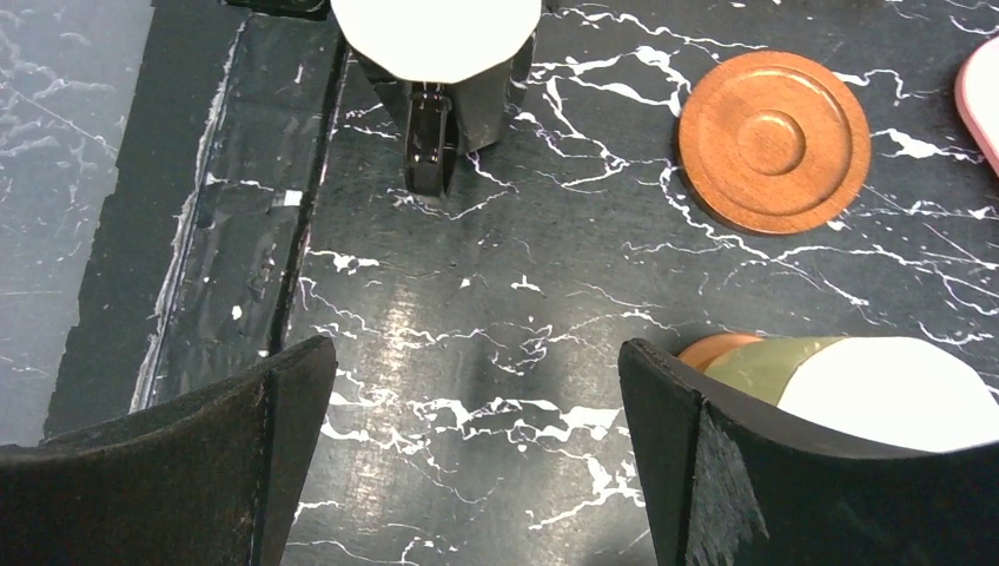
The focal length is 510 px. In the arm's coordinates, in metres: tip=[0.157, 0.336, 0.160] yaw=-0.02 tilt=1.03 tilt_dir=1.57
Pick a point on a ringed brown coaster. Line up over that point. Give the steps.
Ringed brown coaster: pixel (775, 135)
Going straight down, the gripper lands at: (490, 359)
Gap right in the image ≈ 0.167 m
Gap up in the image ≈ 0.128 m
Image right, in the arm's axes = (cos(yaw), sin(yaw)) = (cos(-0.02), sin(-0.02)) = (1.000, -0.020)
Image up, in the arm's axes = (-sin(yaw), cos(yaw)) = (0.020, 1.000)
Move = gap right × image right + gap up × image up = 0.167 × (1.000, -0.020) + 0.128 × (0.020, 1.000) = (0.170, 0.125) m
Goal = tip + move = (0.157, 0.336) + (0.170, 0.125) = (0.327, 0.461) m
Distance to move = √(0.170² + 0.125²) = 0.211 m
Already lined up (within 0.02 m)? 0.211 ≥ 0.02, so no
